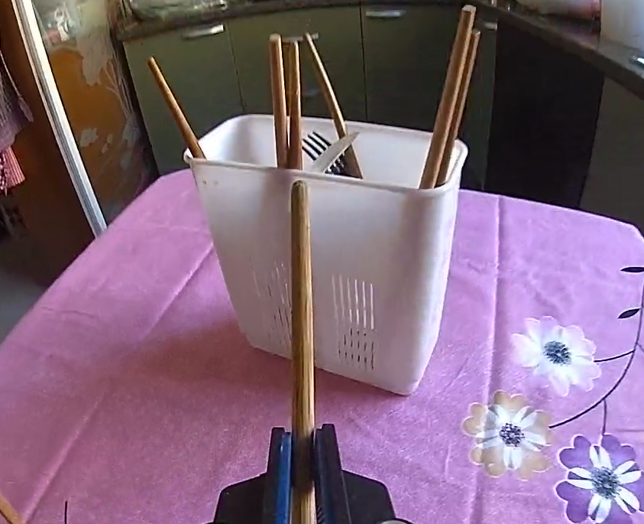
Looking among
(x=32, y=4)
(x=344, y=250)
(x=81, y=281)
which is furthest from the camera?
(x=32, y=4)

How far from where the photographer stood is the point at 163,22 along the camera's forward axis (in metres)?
1.510

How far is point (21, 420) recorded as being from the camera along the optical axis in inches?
11.79

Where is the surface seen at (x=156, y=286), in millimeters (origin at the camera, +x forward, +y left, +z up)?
(411, 150, -20)

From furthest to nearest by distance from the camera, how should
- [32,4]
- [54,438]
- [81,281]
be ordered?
[32,4]
[81,281]
[54,438]

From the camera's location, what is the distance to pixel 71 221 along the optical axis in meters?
1.343

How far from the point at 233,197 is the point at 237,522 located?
0.621 feet

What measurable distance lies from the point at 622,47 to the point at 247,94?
1.300 meters

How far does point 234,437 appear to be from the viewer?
0.284m

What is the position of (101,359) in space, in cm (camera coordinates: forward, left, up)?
(34.7, 17.9, -7.5)

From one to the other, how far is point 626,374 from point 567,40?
0.929 m

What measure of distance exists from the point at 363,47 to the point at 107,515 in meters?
1.701

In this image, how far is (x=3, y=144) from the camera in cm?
109.5

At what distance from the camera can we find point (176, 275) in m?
0.422

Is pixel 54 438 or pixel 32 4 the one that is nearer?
pixel 54 438

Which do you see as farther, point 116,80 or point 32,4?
point 116,80

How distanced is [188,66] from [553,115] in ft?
4.120

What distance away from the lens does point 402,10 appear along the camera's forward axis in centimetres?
152.8

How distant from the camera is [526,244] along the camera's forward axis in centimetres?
42.0

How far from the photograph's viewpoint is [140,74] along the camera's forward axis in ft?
5.274

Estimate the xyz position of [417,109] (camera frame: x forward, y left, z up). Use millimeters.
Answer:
(1787, -380, 611)

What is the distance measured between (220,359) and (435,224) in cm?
20.0

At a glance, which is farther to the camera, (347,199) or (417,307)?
(417,307)
